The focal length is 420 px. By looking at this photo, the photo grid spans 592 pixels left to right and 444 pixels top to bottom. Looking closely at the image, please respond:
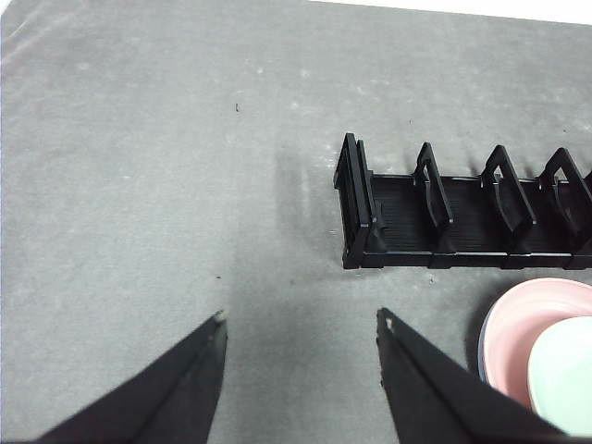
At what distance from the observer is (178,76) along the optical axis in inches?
22.68

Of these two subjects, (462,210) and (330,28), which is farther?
(330,28)

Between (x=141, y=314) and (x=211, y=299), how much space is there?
0.063 metres

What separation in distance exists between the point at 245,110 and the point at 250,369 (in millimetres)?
333

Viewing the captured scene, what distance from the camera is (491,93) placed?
61.9 centimetres

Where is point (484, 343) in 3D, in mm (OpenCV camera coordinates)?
(161, 108, 376)

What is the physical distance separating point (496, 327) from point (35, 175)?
498mm

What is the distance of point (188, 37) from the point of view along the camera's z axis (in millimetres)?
628

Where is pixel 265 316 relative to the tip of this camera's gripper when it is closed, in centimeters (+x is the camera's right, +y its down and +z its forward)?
(-3.6, 5.9, 27.1)

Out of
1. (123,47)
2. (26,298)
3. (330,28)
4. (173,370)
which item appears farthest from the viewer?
(330,28)

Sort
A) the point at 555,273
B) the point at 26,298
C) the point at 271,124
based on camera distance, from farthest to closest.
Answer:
the point at 271,124, the point at 555,273, the point at 26,298

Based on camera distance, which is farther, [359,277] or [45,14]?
[45,14]

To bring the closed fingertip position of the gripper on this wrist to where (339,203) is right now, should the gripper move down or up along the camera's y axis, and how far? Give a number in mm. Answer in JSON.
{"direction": "up", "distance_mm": 51}

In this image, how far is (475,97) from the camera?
0.610 metres

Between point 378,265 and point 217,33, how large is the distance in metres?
0.442

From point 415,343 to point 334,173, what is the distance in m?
0.415

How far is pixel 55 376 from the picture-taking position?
348 mm

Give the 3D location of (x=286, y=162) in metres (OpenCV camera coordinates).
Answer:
(-0.021, -0.073, 0.507)

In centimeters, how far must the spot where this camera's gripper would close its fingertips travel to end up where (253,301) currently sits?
28.6

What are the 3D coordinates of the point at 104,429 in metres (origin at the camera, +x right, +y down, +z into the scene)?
(-0.033, 0.034, 0.070)

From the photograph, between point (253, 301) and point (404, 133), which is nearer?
point (253, 301)

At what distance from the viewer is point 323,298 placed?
1.344 ft

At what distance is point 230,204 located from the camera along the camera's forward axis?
463 millimetres

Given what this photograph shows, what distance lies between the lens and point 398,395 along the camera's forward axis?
102 millimetres

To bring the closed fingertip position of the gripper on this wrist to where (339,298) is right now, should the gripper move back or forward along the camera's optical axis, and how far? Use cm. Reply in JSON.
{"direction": "forward", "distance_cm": 28.8}

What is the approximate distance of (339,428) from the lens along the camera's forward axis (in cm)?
34.5

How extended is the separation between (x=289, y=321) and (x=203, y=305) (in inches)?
3.19
